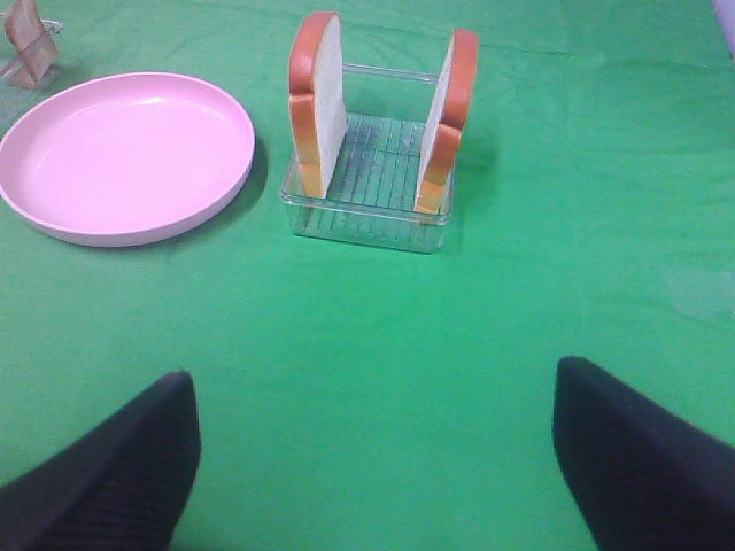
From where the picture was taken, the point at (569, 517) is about 339 mm away.
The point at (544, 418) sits 377 mm from the camera.
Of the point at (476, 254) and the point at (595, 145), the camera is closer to the point at (476, 254).
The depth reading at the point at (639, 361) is 409 mm.
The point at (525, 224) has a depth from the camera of 490 mm.
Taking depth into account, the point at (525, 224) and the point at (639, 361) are 142 mm apart.
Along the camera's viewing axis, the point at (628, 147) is 568 mm out.
